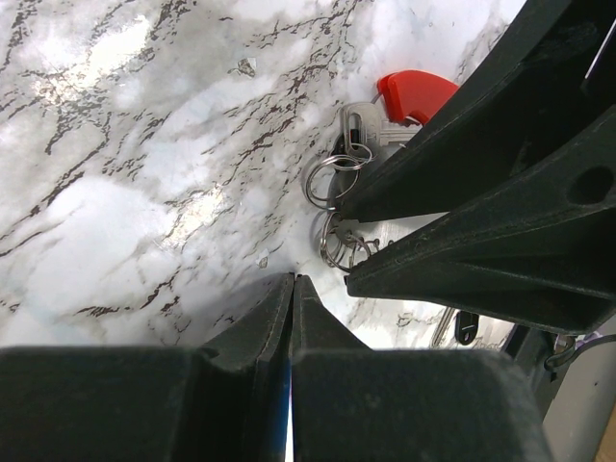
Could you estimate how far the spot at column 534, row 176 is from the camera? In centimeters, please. 9.4 centimeters
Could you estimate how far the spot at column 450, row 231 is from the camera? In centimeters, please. 10.9 centimeters
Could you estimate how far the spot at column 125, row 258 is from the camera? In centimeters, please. 11.3 centimeters
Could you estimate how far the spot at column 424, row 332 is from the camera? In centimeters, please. 22.5 centimeters
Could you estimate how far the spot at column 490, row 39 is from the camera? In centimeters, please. 22.6 centimeters
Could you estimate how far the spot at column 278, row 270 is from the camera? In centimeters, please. 15.0 centimeters
